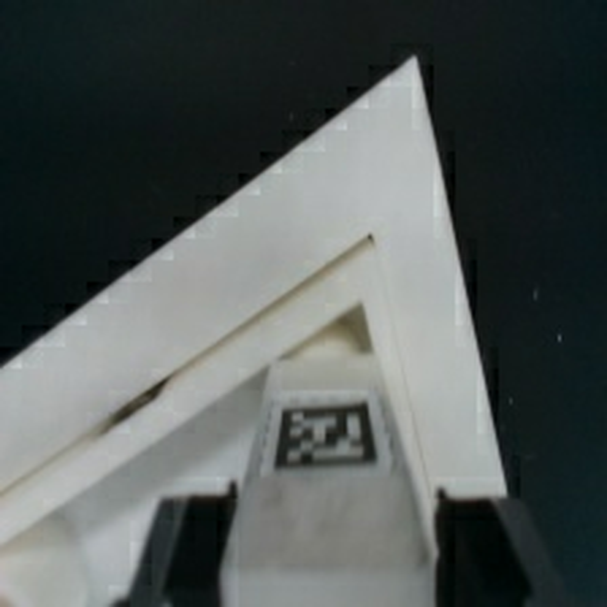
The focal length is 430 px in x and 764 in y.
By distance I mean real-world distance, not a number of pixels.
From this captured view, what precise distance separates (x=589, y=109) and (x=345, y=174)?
8.6 centimetres

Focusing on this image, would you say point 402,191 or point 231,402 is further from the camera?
point 231,402

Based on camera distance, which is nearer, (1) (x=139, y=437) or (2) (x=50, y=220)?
(1) (x=139, y=437)

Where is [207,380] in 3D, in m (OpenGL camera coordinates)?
(-0.031, -0.014, -0.130)

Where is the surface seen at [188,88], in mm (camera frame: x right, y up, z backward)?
(-42, 42, -151)

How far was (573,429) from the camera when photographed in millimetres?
154

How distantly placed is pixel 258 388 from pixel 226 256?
0.04 metres

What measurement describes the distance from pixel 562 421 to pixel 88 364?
0.530ft

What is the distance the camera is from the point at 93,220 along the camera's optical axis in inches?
6.23

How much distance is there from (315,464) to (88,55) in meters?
0.13

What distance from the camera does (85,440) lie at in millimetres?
139

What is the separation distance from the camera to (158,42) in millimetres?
150

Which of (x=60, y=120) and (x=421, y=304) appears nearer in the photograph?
(x=421, y=304)

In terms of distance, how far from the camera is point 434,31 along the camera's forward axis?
143 mm

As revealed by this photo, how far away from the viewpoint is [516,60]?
143 mm

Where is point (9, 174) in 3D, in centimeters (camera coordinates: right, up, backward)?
(-11.0, 2.6, -15.9)

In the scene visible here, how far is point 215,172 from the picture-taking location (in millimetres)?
153

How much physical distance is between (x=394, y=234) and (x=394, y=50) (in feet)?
0.14

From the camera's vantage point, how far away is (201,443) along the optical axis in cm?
16.0

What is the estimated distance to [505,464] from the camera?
157 millimetres

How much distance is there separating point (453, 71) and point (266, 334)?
0.08 metres
